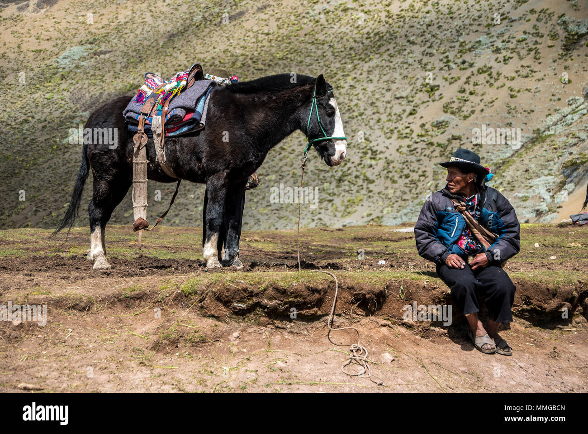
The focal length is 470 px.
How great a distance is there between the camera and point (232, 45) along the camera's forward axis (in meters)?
31.6

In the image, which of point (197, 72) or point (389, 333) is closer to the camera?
point (389, 333)

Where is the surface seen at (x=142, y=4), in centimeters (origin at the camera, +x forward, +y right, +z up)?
(4062, -1300, 1815)

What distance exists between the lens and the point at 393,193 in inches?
768

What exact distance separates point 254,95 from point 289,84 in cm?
52

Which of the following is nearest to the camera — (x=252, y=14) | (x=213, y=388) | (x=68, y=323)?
(x=213, y=388)

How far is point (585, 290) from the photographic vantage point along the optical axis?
219 inches

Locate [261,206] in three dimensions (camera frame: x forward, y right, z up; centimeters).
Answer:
(2020, -140, 43)

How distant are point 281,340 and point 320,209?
49.8 ft

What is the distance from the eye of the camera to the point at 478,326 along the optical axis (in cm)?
496

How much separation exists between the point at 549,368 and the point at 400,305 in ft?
5.13

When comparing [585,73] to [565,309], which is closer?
[565,309]

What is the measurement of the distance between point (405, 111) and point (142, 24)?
24689 millimetres

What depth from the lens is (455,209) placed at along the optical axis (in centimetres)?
505

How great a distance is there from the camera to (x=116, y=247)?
1052cm

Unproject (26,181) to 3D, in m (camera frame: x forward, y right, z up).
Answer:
(22.42, -12.65, 1.68)

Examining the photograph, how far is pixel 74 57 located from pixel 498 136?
99.6 feet

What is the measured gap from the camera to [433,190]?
18812 mm

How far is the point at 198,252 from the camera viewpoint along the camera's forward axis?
10.9m

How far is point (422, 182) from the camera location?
1947 cm

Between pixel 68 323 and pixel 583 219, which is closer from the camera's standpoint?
pixel 68 323

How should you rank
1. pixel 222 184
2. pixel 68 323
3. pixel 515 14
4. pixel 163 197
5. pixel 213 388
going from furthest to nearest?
pixel 515 14 → pixel 163 197 → pixel 222 184 → pixel 68 323 → pixel 213 388

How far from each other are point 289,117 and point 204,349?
3528 millimetres
